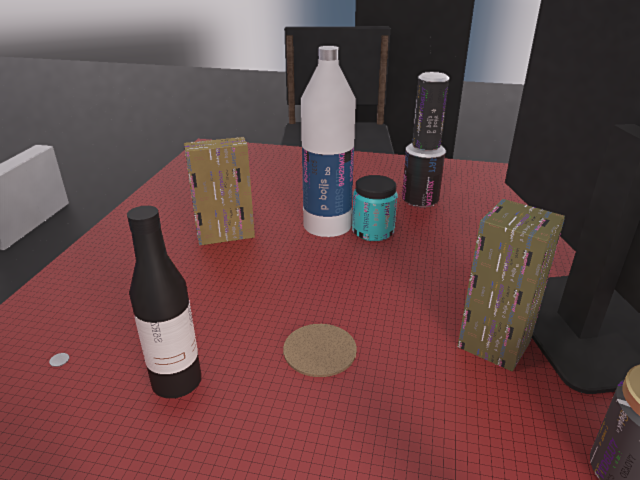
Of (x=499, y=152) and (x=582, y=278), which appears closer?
(x=582, y=278)

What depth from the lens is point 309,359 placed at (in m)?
0.658

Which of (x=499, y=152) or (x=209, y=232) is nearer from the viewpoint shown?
(x=209, y=232)

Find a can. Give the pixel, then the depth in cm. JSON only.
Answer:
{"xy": [422, 176], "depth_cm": 97.9}

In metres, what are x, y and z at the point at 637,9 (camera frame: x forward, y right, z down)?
(0.574, 0.350, -0.254)

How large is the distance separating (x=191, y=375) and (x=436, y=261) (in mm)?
438

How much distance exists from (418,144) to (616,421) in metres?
0.602

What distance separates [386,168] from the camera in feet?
3.862

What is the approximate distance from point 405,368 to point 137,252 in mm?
349

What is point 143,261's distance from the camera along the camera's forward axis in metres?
0.527

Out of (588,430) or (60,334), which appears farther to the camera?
(60,334)

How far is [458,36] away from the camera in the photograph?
2223mm

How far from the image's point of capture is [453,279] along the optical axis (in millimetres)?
811

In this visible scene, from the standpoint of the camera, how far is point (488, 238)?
0.586 meters

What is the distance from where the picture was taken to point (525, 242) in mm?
561

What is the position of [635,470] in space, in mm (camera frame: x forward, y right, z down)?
(474, 287, 209)

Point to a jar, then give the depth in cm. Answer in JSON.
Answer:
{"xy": [374, 207], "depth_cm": 86.8}

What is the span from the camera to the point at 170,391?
0.604 metres

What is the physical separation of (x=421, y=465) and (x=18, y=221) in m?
2.297
